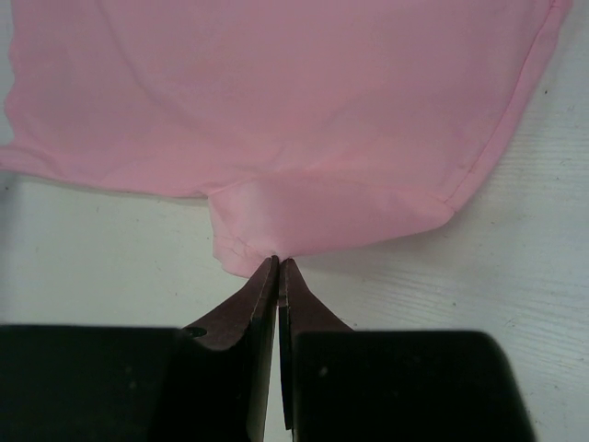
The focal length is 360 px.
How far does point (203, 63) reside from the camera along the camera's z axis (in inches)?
12.57

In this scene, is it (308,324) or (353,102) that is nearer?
(308,324)

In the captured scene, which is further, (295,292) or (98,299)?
(98,299)

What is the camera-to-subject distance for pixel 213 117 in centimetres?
32.1

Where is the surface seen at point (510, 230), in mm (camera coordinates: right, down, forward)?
(133, 3, 221)

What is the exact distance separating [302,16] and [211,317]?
0.858ft

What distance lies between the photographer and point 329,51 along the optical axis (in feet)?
0.869

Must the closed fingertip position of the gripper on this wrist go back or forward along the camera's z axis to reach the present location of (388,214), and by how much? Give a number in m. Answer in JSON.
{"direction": "forward", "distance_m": 0.112}

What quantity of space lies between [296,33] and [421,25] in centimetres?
9.3

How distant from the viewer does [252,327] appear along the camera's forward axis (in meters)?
0.080

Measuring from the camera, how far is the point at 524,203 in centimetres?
21.7

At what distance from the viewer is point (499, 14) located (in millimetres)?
215

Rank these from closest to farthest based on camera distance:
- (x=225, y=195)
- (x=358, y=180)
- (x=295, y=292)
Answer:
(x=295, y=292) < (x=358, y=180) < (x=225, y=195)

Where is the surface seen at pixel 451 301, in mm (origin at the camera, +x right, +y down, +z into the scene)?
(105, 50, 240)

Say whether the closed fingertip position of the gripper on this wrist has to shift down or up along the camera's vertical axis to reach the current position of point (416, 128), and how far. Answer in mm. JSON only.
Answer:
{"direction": "up", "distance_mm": 83}

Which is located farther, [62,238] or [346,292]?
[62,238]

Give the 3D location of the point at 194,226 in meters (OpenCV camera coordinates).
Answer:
(-0.095, 0.000, 0.341)

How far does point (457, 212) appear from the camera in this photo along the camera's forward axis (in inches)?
9.24

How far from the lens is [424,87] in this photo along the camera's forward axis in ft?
0.780

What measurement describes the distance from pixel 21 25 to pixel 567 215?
1.986ft

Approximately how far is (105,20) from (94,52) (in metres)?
0.035

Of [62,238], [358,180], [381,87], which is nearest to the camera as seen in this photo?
[381,87]

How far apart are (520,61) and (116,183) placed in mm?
371

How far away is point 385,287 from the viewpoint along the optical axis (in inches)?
10.26

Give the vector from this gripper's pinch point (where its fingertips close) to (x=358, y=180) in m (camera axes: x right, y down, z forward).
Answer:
(0.054, -0.051, 0.122)

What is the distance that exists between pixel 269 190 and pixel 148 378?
0.923ft

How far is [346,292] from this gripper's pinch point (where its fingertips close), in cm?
13.7
